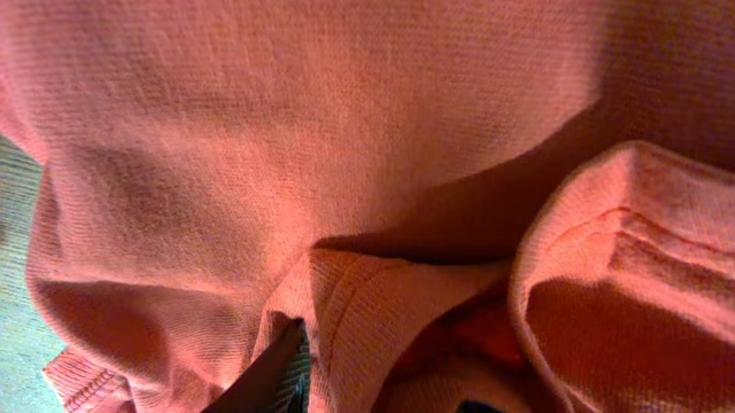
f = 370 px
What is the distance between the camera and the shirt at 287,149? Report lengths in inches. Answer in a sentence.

The shirt at 287,149 appears at a camera distance of 3.3 in.

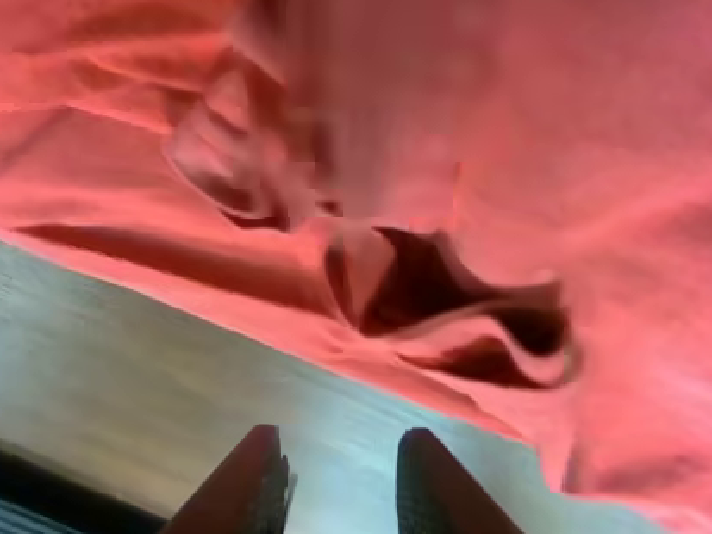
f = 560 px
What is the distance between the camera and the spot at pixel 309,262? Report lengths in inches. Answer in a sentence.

The spot at pixel 309,262 appears at a camera distance of 6.2 in.

